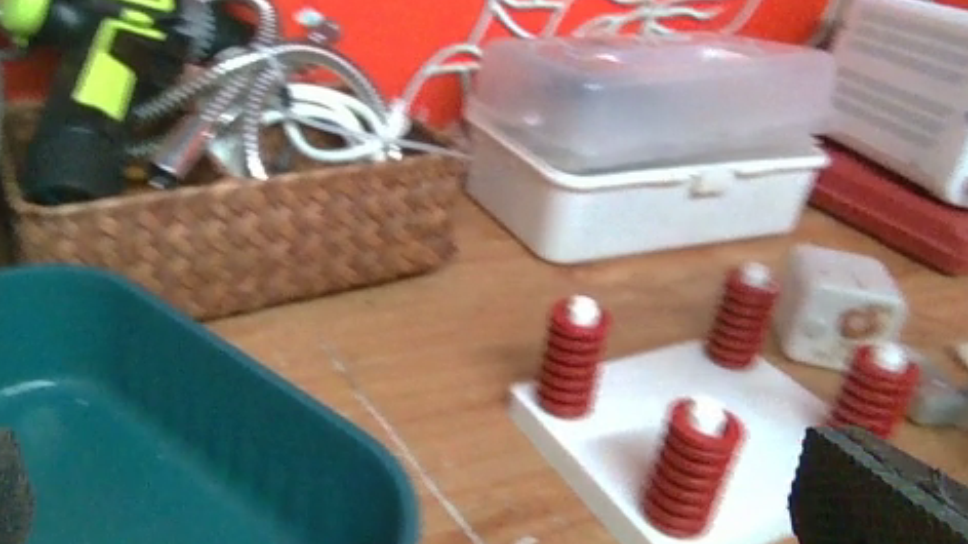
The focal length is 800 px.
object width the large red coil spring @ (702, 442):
1.1 inches
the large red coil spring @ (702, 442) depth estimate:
12.3 inches
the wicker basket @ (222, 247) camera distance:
17.3 inches
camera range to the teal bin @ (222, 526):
12.9 inches
